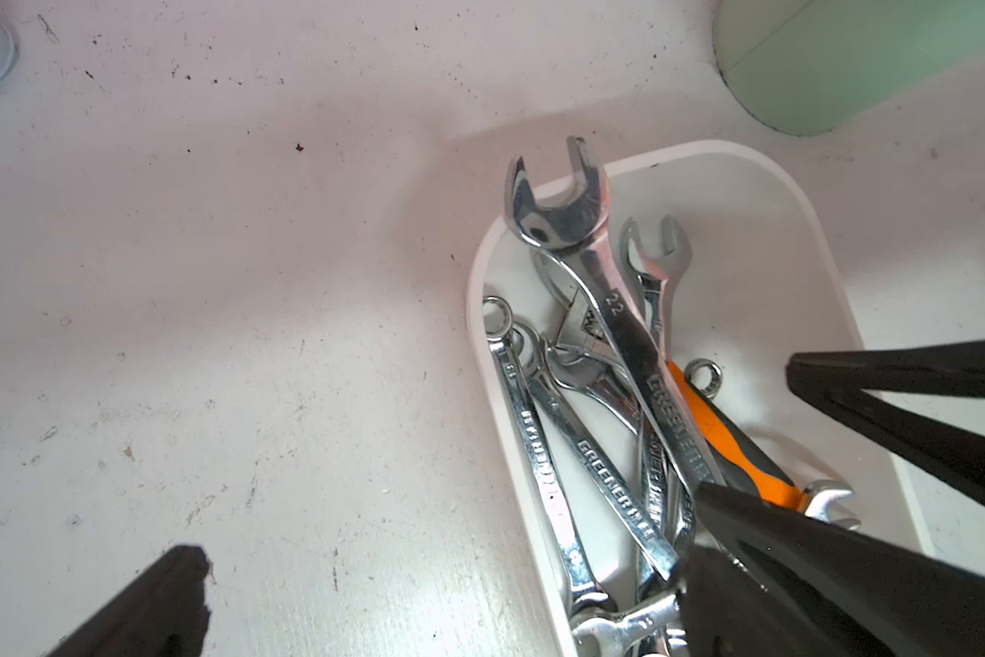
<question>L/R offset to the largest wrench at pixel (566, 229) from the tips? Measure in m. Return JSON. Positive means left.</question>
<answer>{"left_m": -0.053}</answer>
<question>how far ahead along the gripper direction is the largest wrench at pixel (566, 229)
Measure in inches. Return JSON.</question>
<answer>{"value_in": 5.4}</answer>
